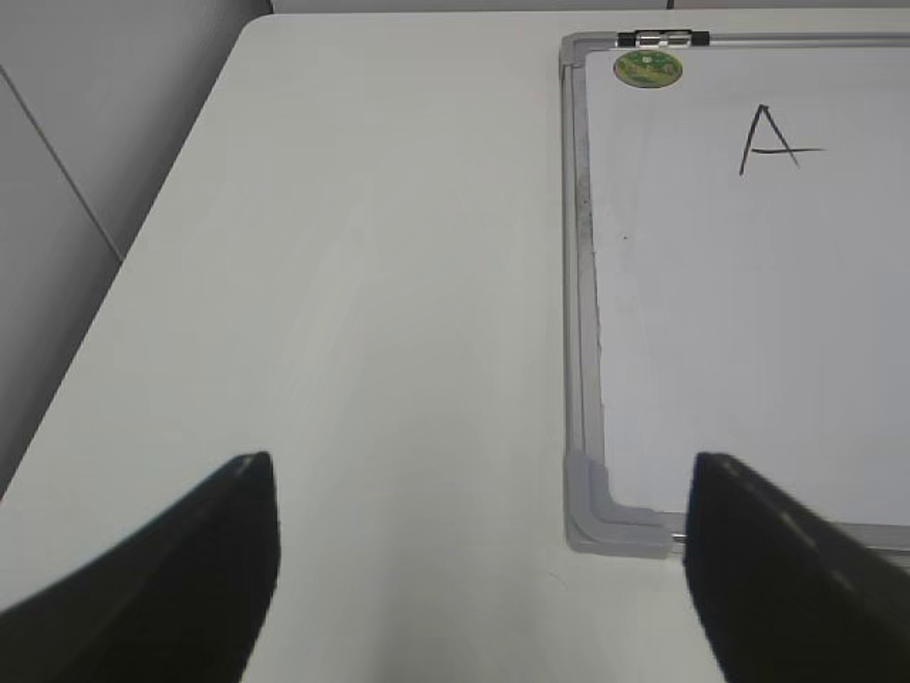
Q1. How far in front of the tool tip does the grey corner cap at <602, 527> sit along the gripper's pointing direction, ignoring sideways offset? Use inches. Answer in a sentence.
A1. Depth-wise, along the approach, the grey corner cap at <602, 527> lies in front of the fingers by 6.5 inches.

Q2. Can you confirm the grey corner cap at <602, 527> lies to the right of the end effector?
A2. Yes.

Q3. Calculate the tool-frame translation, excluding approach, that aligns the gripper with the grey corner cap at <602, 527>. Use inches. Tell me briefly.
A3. You'd move 2.4 inches to the right and 5.0 inches down.

